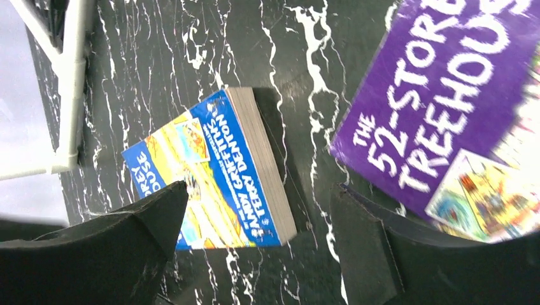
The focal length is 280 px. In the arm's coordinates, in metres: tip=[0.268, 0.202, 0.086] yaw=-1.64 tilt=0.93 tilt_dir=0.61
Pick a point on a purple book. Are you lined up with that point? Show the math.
Purple book: pixel (435, 138)
Spot straight below the gripper: (323, 163)
Error right in the image ≈ 0.074 m
Error up in the image ≈ 0.027 m
Image right, in the arm's axes = (cos(yaw), sin(yaw)) = (cos(-1.64), sin(-1.64)) = (-0.069, -0.998)
Image up, in the arm's axes = (-sin(yaw), cos(yaw)) = (0.998, -0.069)
Move = error right × image right + error up × image up = 0.074 × (-0.069, -0.998) + 0.027 × (0.998, -0.069) = (0.022, -0.076) m
Goal = tip + move = (0.268, 0.202) + (0.022, -0.076) = (0.290, 0.126) m
Length of the move = √(0.022² + (-0.076)²) = 0.079 m
Lined up (within 0.02 m)? 0.079 ≥ 0.02, so no
